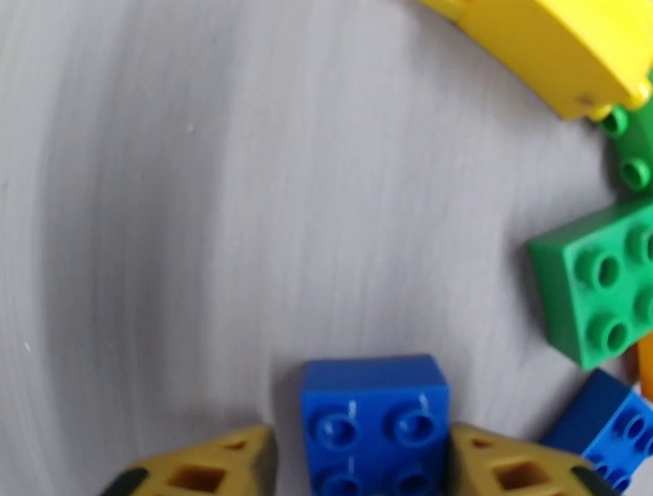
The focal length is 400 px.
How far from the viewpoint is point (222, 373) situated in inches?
3.89

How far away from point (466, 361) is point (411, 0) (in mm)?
94

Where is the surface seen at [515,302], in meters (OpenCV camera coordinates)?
(0.048, 0.014, 0.093)

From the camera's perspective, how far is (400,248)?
9.3 centimetres

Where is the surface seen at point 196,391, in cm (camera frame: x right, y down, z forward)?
(-3.6, 3.9, 10.0)

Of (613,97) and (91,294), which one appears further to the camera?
(91,294)

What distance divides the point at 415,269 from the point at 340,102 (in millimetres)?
43

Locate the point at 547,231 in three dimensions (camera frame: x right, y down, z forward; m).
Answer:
(0.056, -0.004, 0.090)

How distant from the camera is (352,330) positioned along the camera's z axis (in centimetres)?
9.6

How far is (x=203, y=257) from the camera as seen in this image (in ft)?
0.31

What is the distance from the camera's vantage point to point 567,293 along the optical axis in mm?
77

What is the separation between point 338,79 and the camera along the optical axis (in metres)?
0.09

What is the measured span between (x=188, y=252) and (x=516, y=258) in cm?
8.2

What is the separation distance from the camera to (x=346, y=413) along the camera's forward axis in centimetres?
7.8

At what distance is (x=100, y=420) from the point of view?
0.340ft

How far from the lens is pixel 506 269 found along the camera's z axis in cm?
9.2

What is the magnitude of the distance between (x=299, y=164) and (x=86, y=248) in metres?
0.07

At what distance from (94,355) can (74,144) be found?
62 millimetres

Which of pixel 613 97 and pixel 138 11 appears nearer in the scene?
pixel 613 97

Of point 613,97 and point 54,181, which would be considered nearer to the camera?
point 613,97

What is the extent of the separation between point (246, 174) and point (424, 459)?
7.7 centimetres
